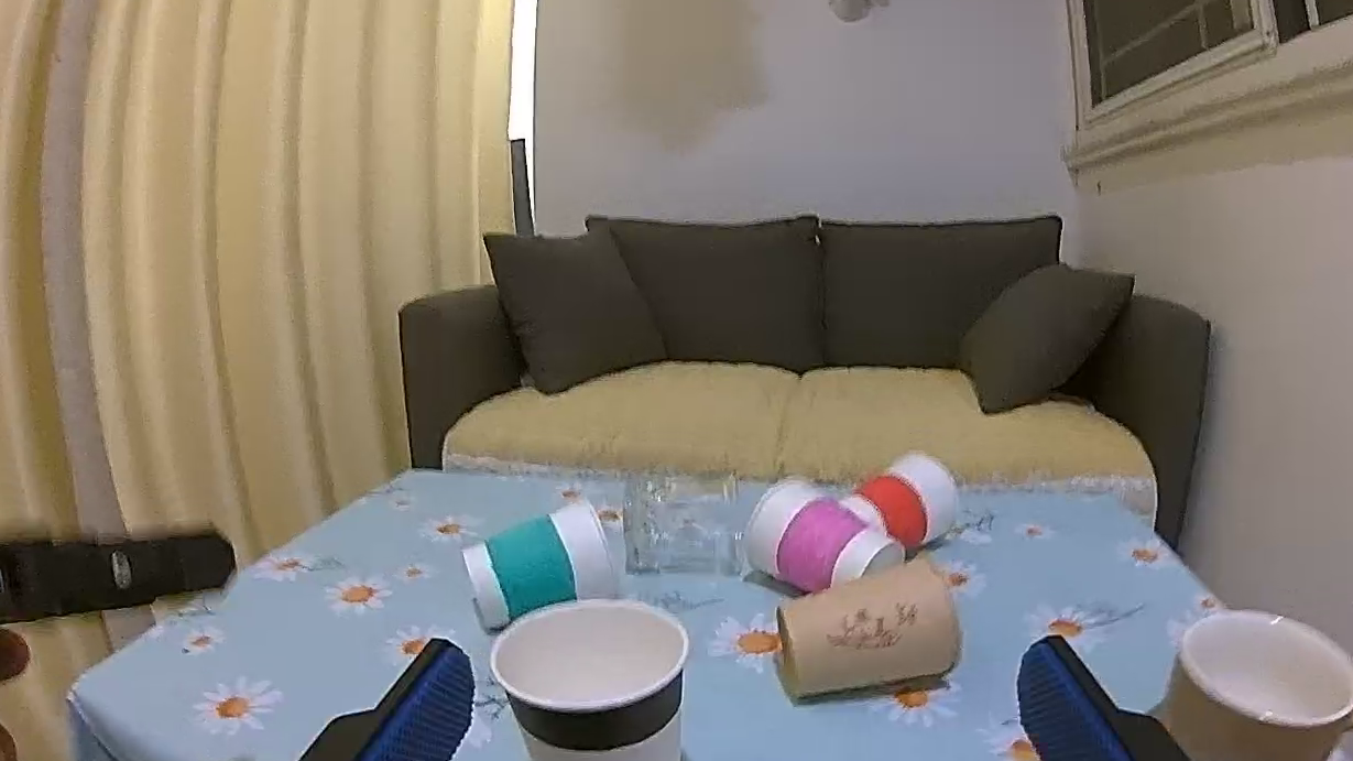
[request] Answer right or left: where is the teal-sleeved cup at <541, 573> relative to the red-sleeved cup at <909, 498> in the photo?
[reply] left
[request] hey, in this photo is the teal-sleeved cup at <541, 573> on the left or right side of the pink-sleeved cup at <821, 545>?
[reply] left
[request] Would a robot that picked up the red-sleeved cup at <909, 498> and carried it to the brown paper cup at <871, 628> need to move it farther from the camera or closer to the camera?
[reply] closer
